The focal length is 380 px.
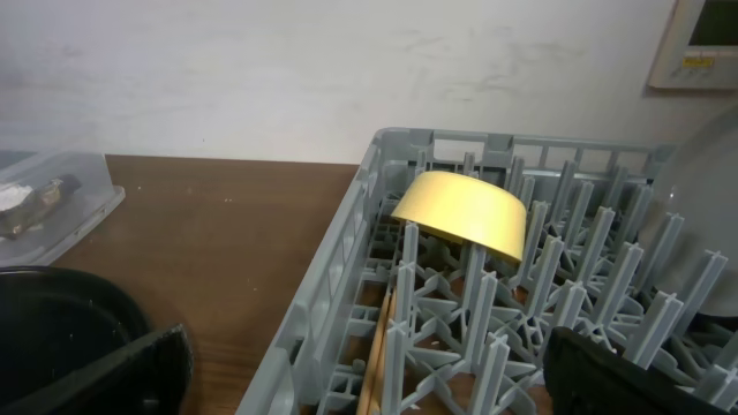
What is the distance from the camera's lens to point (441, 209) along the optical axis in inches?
11.27

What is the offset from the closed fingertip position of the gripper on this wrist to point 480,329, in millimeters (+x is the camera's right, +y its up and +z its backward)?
(82, -53, -171)

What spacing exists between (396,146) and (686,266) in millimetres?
323

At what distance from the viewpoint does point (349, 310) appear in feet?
1.059

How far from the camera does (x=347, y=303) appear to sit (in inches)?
12.30

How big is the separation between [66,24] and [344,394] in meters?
0.694

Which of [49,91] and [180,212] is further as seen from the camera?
[49,91]

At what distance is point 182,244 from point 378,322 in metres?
0.269

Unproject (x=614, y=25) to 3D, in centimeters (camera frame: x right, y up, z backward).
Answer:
(33.2, 24.1, -49.5)

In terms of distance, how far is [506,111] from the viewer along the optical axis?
0.568m

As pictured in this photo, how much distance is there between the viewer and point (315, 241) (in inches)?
17.83

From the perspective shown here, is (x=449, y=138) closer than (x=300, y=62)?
Yes

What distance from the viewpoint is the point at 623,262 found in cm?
28.4

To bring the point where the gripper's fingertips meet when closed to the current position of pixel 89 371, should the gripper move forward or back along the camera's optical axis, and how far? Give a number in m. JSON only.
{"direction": "back", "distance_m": 0.029}

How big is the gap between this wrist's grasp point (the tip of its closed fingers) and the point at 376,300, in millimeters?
265

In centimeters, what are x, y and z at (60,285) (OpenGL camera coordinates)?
(-29.8, -7.7, -36.2)

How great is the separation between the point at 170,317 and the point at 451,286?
0.267 m

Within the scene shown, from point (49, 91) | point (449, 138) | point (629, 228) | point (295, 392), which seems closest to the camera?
point (295, 392)

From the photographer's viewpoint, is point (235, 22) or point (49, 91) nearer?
point (235, 22)

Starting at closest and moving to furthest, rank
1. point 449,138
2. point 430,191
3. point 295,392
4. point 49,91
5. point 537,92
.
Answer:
point 295,392 < point 430,191 < point 449,138 < point 537,92 < point 49,91

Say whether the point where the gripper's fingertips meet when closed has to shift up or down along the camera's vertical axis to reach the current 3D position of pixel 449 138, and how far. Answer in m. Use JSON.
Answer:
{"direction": "up", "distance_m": 0.121}

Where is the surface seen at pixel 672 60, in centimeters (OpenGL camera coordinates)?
(41.6, 19.7, -50.1)

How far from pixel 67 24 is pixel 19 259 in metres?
0.403

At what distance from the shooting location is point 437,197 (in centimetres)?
29.2

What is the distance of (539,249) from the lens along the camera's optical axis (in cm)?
41.3

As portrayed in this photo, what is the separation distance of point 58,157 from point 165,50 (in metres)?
0.254

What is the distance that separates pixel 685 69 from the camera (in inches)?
19.83
